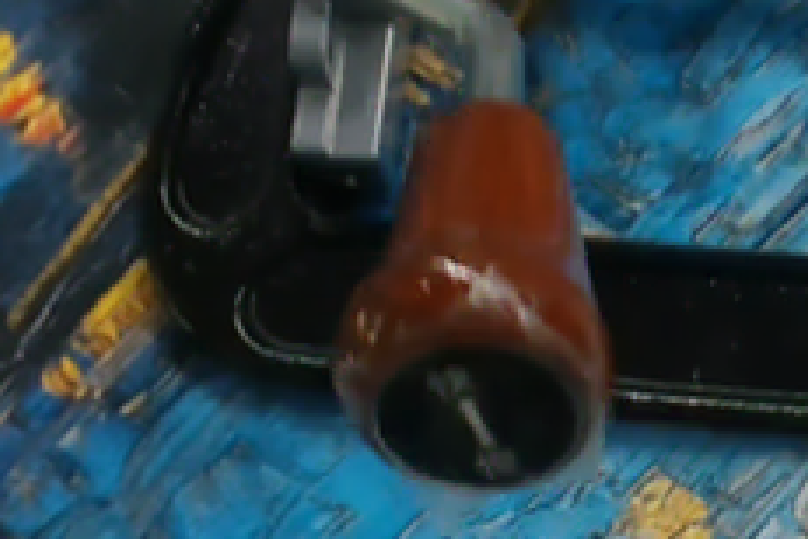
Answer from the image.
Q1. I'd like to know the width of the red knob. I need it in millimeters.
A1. 34 mm.

